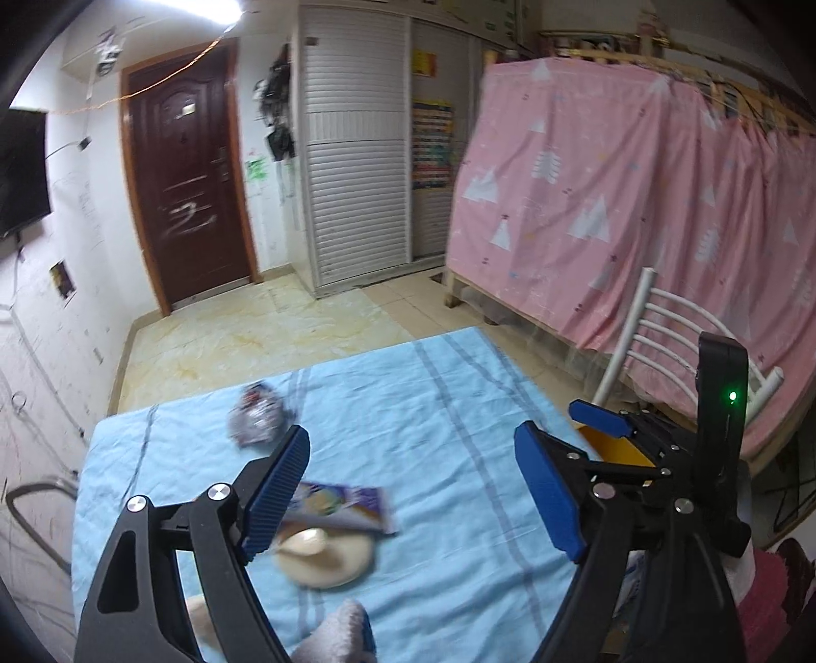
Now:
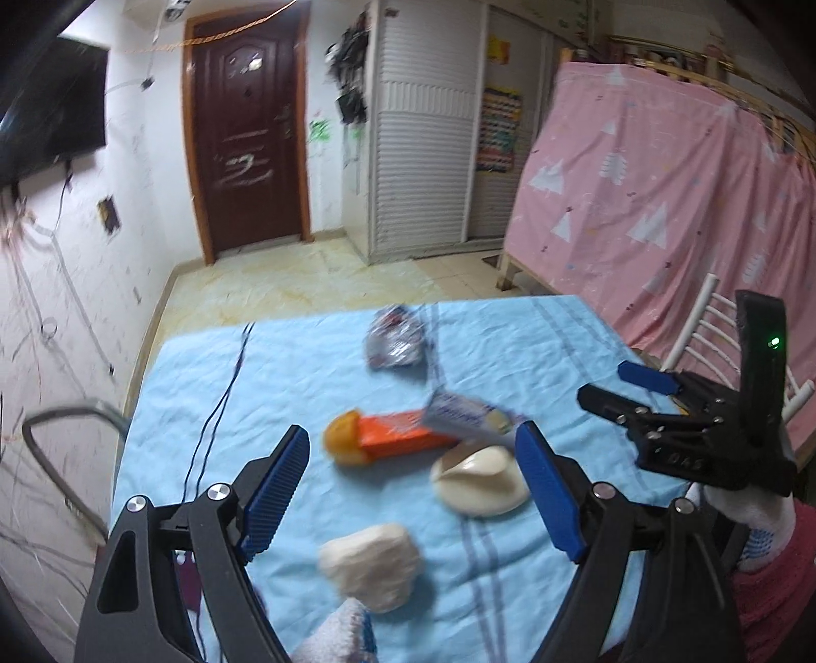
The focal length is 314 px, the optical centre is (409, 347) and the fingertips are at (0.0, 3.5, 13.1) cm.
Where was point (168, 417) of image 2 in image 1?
[99, 494]
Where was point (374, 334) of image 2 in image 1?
[235, 415]
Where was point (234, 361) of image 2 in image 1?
[141, 442]
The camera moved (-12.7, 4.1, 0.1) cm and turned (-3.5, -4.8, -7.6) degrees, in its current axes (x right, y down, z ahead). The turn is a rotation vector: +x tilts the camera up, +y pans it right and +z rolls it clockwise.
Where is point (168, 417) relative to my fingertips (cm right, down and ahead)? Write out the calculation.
In image 1: (99, 494)
Lens distortion: too large to triangulate
Depth ≈ 22.7 cm
Right of the camera ≈ -23.0 cm
Down from the camera ≈ 6.6 cm
Offset = (right, down, depth) − fingertips = (-23.0, 6.6, 22.7) − (0.0, 3.5, 13.1) = (-23.0, 3.1, 9.6) cm
Is that point where the fingertips would close? no
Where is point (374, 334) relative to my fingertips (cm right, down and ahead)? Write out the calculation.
In image 1: (235, 415)
Lens distortion: too large to triangulate
Depth ≈ 29.6 cm
Right of the camera = (x − centre x) × depth ÷ focal length = (374 − 409) × 29.6 ÷ 314 = -3.3 cm
Down from the camera = (y − centre y) × depth ÷ focal length = (334 − 347) × 29.6 ÷ 314 = -1.2 cm
Offset = (right, down, depth) − fingertips = (-3.3, -1.2, 29.6) − (0.0, 3.5, 13.1) = (-3.3, -4.7, 16.5) cm
Is that point where the fingertips would close? no
